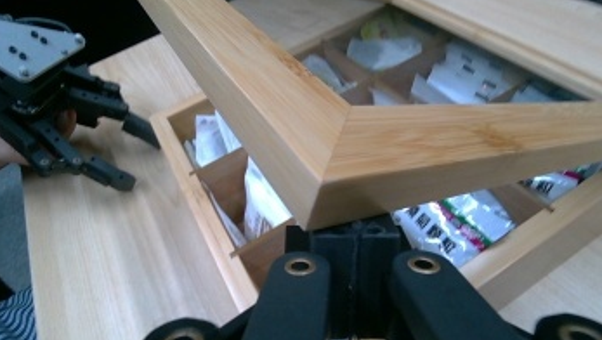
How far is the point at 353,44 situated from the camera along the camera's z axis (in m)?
0.316

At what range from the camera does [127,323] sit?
0.849ft

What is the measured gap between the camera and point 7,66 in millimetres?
262

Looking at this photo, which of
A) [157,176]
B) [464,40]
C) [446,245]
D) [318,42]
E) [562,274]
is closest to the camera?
[446,245]

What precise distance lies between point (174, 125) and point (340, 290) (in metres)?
0.236

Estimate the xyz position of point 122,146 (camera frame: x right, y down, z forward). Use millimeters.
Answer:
(-183, -24, 388)

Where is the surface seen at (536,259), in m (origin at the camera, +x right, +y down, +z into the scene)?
(0.117, 0.044, 0.183)

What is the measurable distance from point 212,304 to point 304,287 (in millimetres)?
213

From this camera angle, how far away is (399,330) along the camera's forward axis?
0.071 metres

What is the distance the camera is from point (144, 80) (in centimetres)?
46.6

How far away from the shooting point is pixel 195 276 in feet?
0.893

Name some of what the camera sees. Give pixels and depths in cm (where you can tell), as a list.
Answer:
- box (573, 219): 17.1 cm
- lid (460, 141)

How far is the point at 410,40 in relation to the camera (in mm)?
306

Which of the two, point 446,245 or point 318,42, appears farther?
point 318,42

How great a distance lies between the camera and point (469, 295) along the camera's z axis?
61 millimetres

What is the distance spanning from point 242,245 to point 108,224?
0.183 m

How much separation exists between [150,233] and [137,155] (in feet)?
0.333

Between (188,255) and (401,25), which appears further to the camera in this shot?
(401,25)
